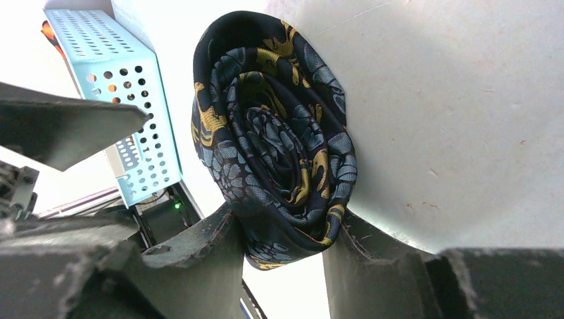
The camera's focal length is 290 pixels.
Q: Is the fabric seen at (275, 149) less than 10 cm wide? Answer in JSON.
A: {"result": true}
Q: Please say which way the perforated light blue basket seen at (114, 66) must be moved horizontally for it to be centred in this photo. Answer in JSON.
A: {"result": "right"}
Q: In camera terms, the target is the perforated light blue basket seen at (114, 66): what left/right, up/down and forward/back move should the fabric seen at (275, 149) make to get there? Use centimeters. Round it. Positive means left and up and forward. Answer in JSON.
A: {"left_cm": 18, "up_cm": 9, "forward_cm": 19}
